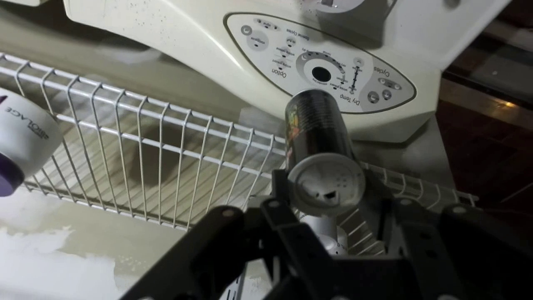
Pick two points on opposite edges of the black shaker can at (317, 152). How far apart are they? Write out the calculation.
Actual span ~ 3.4 cm
Edge pixels: (286, 157), (351, 148)
Span in the image = sqrt((351 - 286)**2 + (157 - 148)**2) = 66 px
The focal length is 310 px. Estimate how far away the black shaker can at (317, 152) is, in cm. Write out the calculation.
Depth = focal length * actual span / span in the image = 310 * 3.4 / 66 = 16.0 cm
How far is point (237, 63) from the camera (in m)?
0.487
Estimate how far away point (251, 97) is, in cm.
50.8
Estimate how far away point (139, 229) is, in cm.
56.6
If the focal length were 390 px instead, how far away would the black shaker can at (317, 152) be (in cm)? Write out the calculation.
Depth = focal length * actual span / span in the image = 390 * 3.4 / 66 = 20.1 cm
